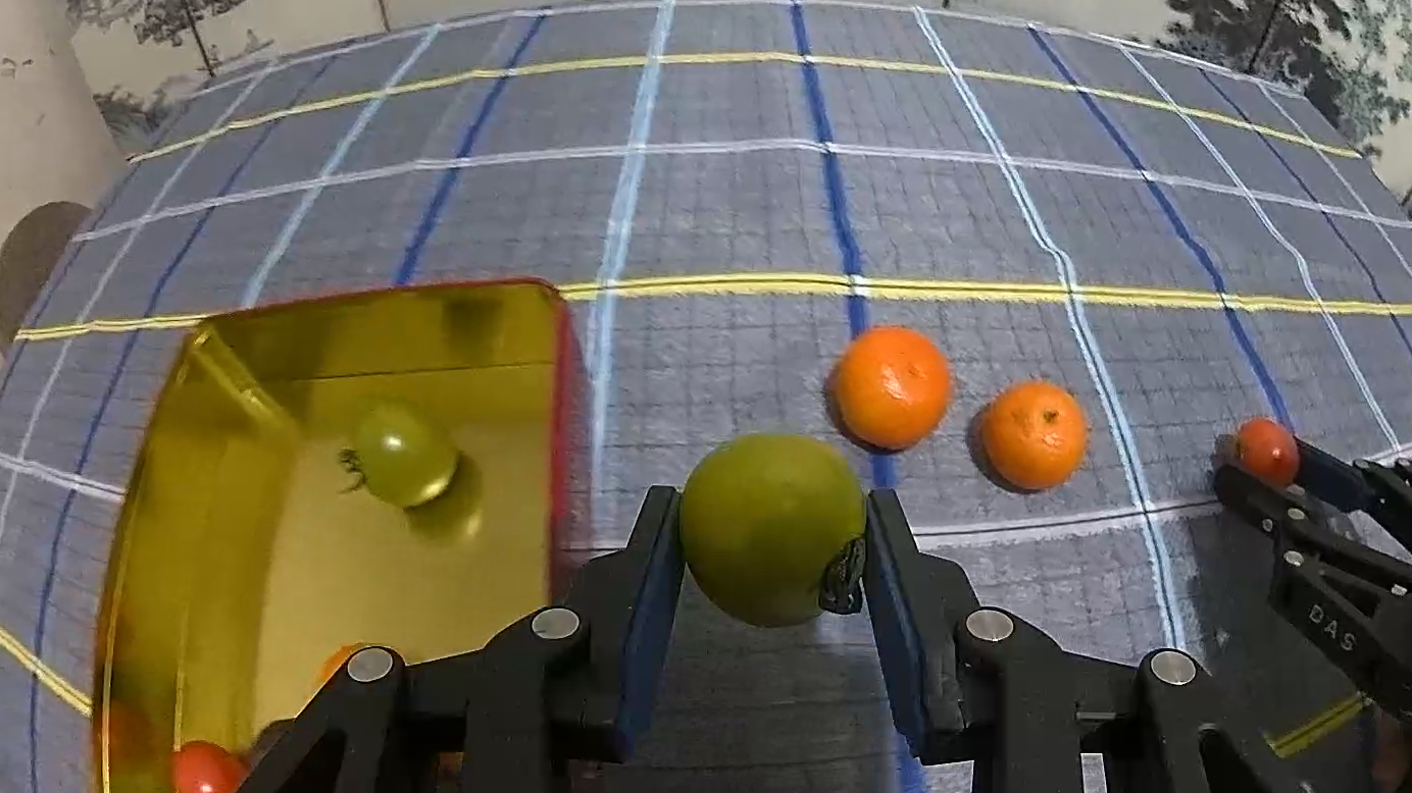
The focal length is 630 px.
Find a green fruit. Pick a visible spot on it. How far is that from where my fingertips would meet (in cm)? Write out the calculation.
Where the fingertips would meet: at (766, 504), depth ≈ 13.1 cm
Green fruit: at (774, 505), depth ≈ 10.3 cm
Ahead = object depth - fingertip depth = 10.3 - 13.1 = -2.8 cm
Right of the fingertips ≈ 0.1 cm
Down from the fingertips ≈ -0.7 cm
Total distance = √(ahead² + right² + down²) = √((-2.8)² + 0.1² + (-0.7)²) = 2.9 cm
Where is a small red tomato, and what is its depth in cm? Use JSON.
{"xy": [1267, 450], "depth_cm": 19.0}
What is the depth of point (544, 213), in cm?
28.8
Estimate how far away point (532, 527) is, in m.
0.192
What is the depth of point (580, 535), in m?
0.191
